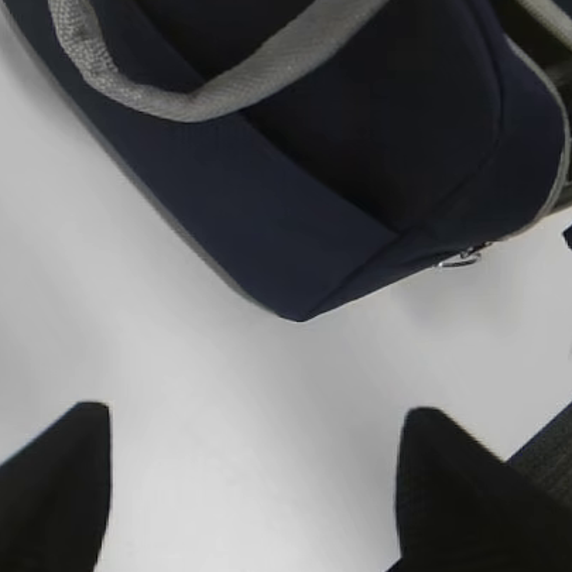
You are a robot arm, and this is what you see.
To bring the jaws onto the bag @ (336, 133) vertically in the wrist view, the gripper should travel 4.9 cm up.
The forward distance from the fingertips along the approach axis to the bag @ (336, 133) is 12.1 cm.
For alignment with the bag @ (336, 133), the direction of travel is right.
